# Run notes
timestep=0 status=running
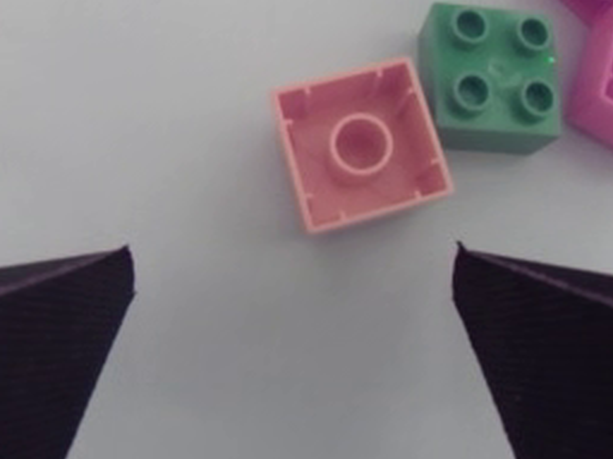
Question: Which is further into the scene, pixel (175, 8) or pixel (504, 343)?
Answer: pixel (175, 8)

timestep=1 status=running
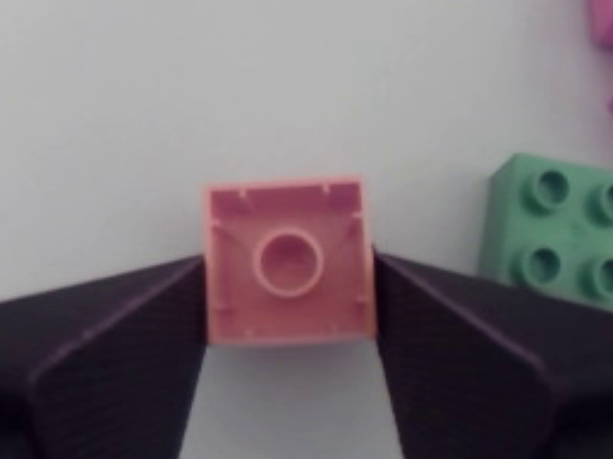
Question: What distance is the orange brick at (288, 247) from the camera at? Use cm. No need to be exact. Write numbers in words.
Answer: ten centimetres

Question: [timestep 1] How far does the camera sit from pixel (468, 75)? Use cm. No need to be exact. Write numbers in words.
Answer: thirteen centimetres

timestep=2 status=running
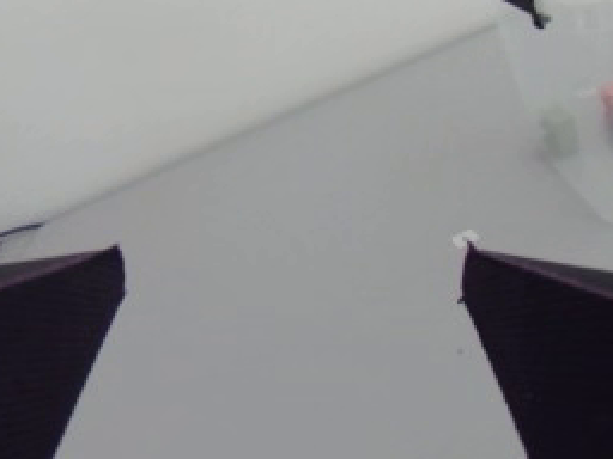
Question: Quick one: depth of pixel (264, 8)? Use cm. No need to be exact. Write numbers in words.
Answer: sixty-four centimetres

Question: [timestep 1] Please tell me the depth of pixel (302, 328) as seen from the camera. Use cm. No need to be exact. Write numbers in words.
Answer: ten centimetres

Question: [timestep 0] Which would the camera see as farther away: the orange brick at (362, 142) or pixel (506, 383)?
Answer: the orange brick at (362, 142)

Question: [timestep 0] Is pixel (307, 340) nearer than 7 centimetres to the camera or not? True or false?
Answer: false

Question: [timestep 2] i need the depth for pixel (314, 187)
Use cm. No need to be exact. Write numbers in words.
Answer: fifty-five centimetres

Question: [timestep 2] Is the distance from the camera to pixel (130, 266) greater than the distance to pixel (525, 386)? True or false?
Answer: true

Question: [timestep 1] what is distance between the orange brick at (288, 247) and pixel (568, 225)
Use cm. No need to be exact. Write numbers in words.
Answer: six centimetres

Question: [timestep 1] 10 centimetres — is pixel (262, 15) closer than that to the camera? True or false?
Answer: false

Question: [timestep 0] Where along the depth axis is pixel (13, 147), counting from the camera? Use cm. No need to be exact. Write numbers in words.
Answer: thirteen centimetres

